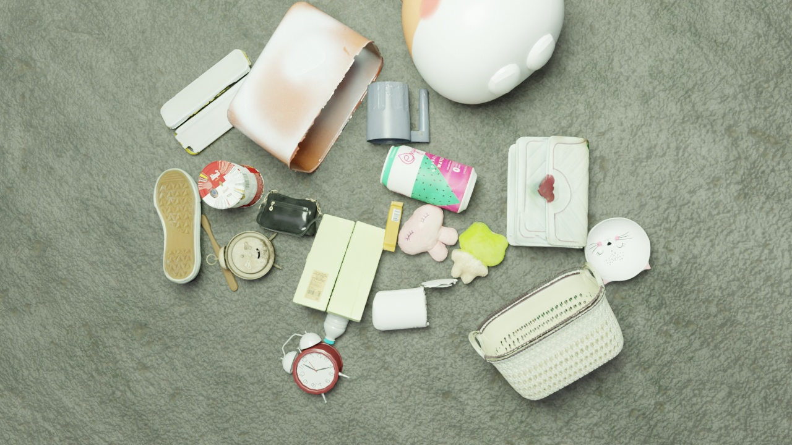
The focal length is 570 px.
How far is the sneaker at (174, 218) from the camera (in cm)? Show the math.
Edges: (171, 168), (187, 282)
Actual size parallel to the image plane ≈ 22.7 cm
Size in the image = √((187 - 171)² + (282 - 168)²) = 115 px
Distance from the camera = focal length · actual size / size in the image = 570 · 22.7 / 115 = 112.5 cm
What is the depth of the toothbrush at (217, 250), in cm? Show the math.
Edges: (201, 215), (236, 291)
Actual size parallel to the image plane ≈ 16.7 cm
Size in the image = √((236 - 201)² + (291 - 215)²) = 84 px
Distance from the camera = focal length · actual size / size in the image = 570 · 16.7 / 84 = 113.3 cm
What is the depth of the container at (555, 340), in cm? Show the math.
Edges: (478, 355), (603, 284)
Actual size parallel to the image plane ≈ 25.5 cm
Size in the image = √((603 - 478)² + (355 - 284)²) = 144 px
Distance from the camera = focal length · actual size / size in the image = 570 · 25.5 / 144 = 100.9 cm
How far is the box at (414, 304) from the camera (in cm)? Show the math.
Edges: (373, 299), (457, 282)
Actual size parallel to the image plane ≈ 16.2 cm
Size in the image = √((457 - 373)² + (299 - 282)²) = 86 px
Distance from the camera = focal length · actual size / size in the image = 570 · 16.2 / 86 = 107.4 cm
